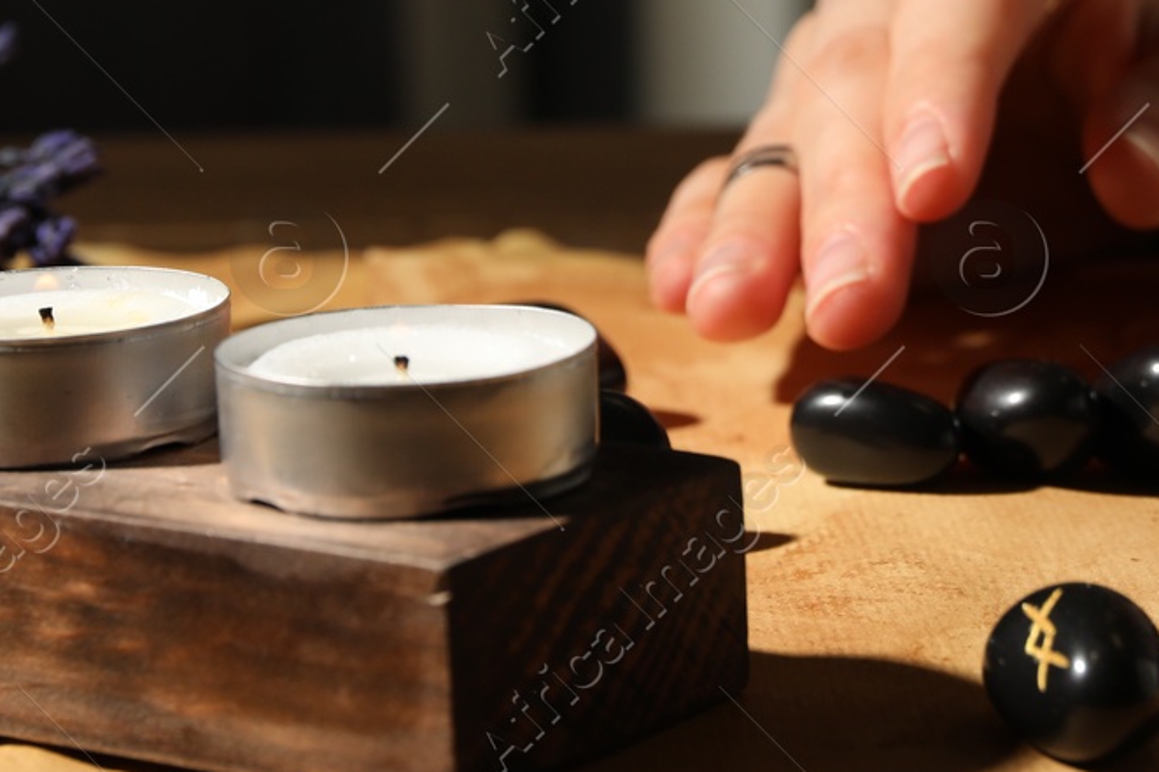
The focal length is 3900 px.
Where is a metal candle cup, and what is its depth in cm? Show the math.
Position in the image: (408, 412)
Edges: (223, 421), (597, 394)
Size in the image = √((597 − 223)² + (421 − 394)²) = 375 px
Real size ≈ 3.8 cm
Depth = focal length × real size / size in the image = 3900 × 3.8 / 375 = 39.5 cm
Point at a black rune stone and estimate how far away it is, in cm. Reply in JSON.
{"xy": [1077, 673], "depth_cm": 39.3}
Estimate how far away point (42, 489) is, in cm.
40.5
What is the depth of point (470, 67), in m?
1.435
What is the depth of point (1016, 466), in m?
0.468
